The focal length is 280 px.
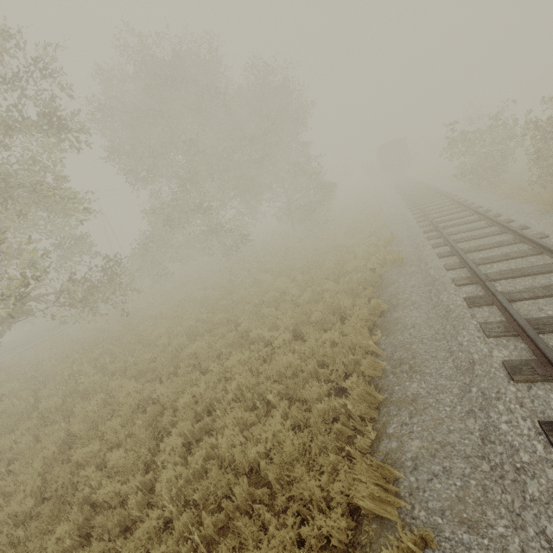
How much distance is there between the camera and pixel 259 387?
5.88 m

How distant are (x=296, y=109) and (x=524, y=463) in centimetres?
2150

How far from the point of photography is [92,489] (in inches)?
193

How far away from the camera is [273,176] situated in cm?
2048

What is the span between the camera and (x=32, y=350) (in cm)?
1470

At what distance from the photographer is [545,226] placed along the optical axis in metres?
7.93

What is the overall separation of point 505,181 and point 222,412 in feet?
62.6

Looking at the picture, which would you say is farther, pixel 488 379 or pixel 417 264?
pixel 417 264

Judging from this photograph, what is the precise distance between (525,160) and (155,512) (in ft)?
94.8

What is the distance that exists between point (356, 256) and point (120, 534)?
11.5 meters

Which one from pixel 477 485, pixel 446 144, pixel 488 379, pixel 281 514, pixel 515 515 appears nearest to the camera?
pixel 515 515

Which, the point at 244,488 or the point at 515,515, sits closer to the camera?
the point at 515,515

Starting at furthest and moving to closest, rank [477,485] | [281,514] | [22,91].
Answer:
[22,91] → [281,514] → [477,485]

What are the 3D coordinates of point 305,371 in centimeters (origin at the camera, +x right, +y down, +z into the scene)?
(62, 203, 592)

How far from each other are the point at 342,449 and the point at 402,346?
2173mm

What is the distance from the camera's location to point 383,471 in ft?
10.7

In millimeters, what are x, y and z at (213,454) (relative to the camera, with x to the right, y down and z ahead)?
(-1081, 3063, 4770)

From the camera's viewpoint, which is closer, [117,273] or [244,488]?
[244,488]

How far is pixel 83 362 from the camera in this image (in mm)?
10383

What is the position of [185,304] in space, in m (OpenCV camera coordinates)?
(-4.65, 1.43, 14.11)

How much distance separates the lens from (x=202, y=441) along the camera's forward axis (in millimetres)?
5414

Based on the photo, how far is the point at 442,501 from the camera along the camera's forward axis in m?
2.81

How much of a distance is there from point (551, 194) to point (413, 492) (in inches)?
426
